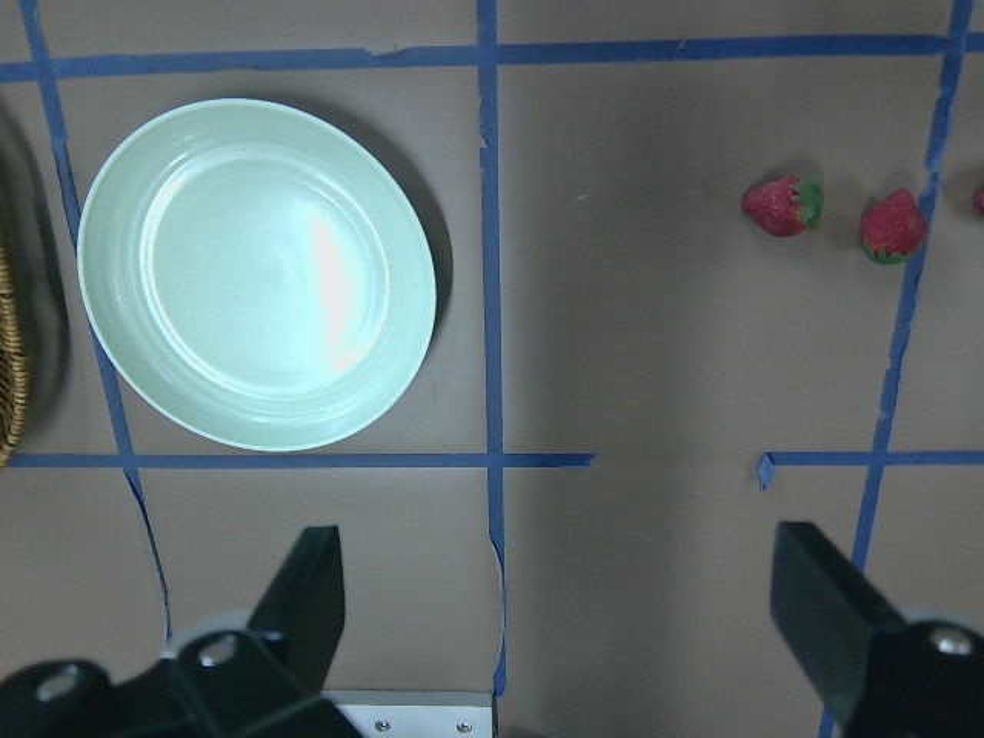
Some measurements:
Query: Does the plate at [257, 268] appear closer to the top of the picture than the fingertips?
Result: Yes.
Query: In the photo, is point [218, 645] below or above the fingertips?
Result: Point [218, 645] appears below the fingertips in the photo.
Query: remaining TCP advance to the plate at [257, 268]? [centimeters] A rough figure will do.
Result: The plate at [257, 268]: 26 cm.
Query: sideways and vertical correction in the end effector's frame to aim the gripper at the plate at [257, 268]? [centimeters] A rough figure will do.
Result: Shift 16 cm left and 4 cm up.
